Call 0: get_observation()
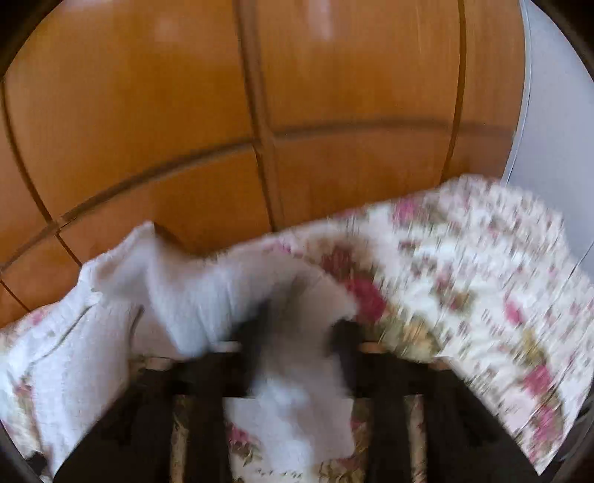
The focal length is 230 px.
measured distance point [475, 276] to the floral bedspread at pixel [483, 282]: 1.5 cm
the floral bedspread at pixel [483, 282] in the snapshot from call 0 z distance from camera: 21.5 cm
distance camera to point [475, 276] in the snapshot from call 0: 22.4 cm
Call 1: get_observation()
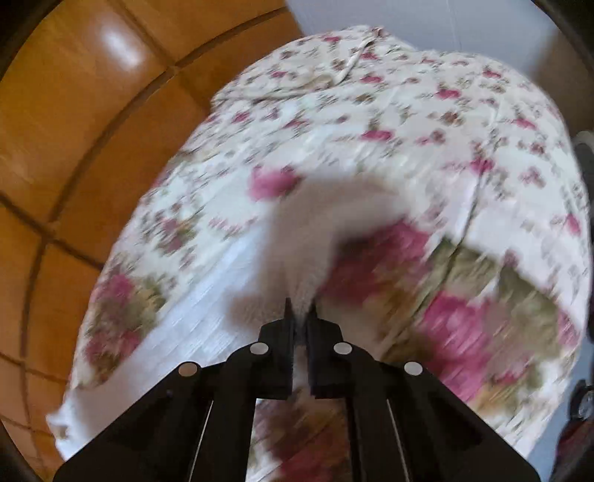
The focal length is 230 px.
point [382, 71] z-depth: 23.9 cm
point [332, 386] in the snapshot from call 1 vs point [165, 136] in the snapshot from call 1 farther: Point [165, 136] in the snapshot from call 1
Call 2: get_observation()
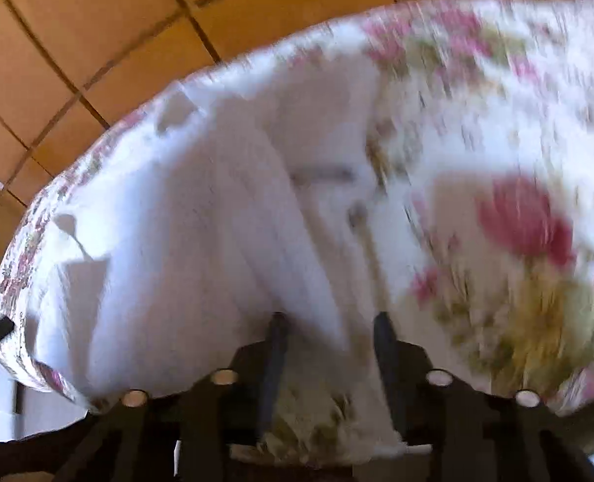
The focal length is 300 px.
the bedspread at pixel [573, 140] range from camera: 15.5 cm
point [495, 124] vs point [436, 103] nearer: Point [495, 124]
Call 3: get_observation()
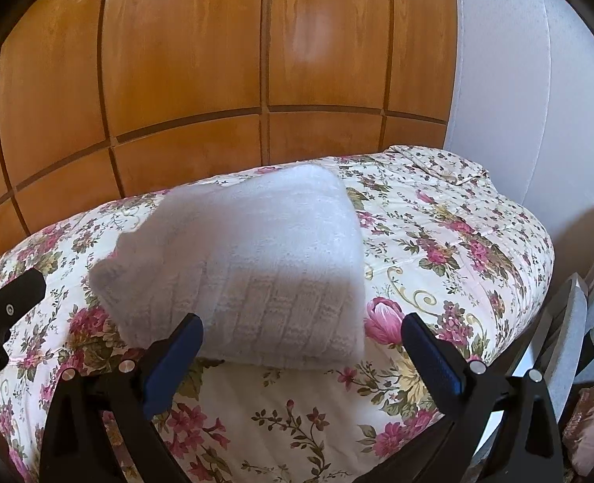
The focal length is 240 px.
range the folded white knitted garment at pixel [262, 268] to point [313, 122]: 56.5 cm
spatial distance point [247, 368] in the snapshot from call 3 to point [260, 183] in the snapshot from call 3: 20.2 cm
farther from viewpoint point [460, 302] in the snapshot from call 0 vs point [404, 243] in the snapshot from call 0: Point [404, 243] in the snapshot from call 0
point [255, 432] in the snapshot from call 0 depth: 12.9 cm
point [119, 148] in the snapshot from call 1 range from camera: 28.3 cm
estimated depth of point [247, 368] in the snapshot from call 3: 18.9 cm
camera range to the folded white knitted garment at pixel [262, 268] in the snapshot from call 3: 18.0 cm
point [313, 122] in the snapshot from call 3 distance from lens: 61.7 cm
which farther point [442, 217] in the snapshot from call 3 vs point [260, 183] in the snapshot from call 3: Point [442, 217] in the snapshot from call 3
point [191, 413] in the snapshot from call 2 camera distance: 6.4 cm
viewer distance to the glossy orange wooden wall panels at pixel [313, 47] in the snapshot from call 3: 47.9 cm
